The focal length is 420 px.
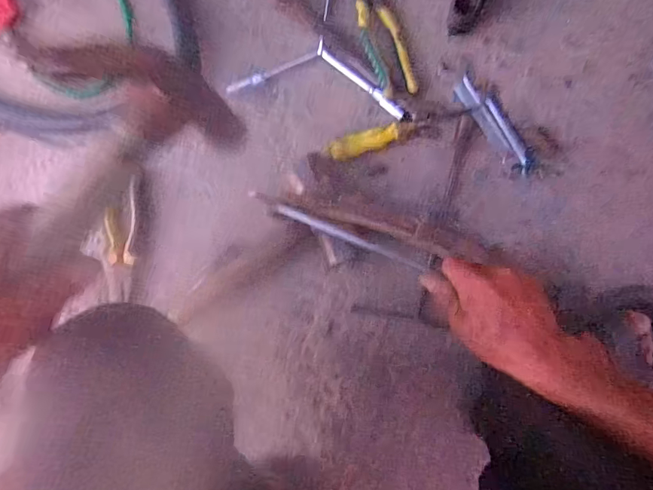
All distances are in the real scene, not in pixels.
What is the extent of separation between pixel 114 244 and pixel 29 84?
0.821 ft

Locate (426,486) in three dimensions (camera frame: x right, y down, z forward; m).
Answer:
(0.147, 0.354, 0.607)

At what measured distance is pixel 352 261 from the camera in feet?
1.90

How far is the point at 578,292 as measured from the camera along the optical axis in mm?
525

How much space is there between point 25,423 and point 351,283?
0.37 meters

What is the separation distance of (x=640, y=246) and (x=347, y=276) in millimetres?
388

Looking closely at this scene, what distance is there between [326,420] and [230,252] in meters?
0.28

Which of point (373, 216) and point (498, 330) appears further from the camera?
point (373, 216)

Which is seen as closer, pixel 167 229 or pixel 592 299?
pixel 592 299

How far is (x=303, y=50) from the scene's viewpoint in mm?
555

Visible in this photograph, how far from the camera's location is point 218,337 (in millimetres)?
607

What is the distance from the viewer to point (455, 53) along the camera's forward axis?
1.744ft

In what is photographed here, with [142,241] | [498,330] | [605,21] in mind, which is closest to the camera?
[498,330]

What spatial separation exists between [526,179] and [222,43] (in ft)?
1.45

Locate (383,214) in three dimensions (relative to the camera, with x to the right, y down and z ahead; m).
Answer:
(0.074, -0.039, 0.539)

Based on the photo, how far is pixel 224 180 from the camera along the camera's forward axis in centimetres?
59.7

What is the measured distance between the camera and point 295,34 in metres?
0.56

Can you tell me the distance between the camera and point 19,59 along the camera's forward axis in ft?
2.04

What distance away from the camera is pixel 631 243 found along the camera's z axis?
1.718 ft

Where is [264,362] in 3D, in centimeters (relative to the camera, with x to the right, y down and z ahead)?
(-8.8, 16.9, 62.1)

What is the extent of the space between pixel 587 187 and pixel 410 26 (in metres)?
0.31

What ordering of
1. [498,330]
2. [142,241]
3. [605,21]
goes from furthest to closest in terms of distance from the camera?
[142,241] → [605,21] → [498,330]

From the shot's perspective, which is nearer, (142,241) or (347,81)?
(347,81)
